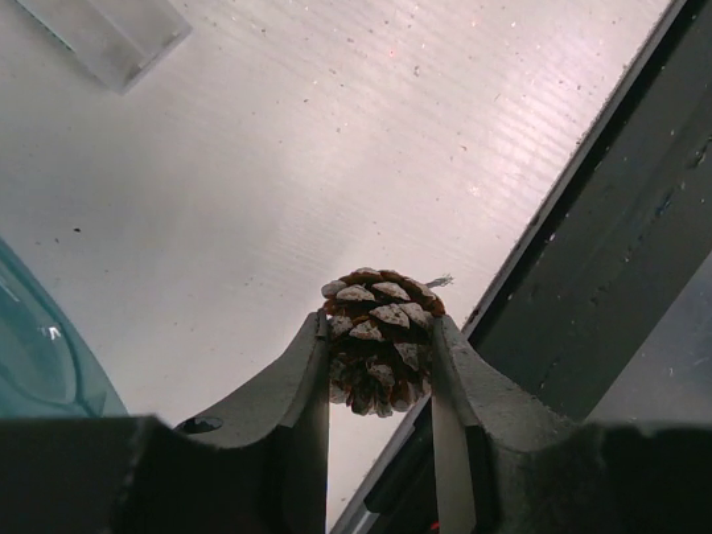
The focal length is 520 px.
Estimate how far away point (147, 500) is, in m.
0.036
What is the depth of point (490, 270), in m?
0.282
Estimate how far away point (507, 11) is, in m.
0.221
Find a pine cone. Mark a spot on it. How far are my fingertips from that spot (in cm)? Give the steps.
Where the fingertips would meet: pixel (386, 327), depth ≈ 14.9 cm
Pine cone: pixel (381, 312), depth ≈ 14.5 cm
Forward = object depth - fingertip depth = 14.5 - 14.9 = -0.4 cm
Right of the fingertips ≈ -0.1 cm
Down from the fingertips ≈ -0.5 cm
Straight-line distance = sqrt(forward^2 + right^2 + down^2) = sqrt((-0.4)^2 + (-0.1)^2 + (-0.5)^2) = 0.6 cm
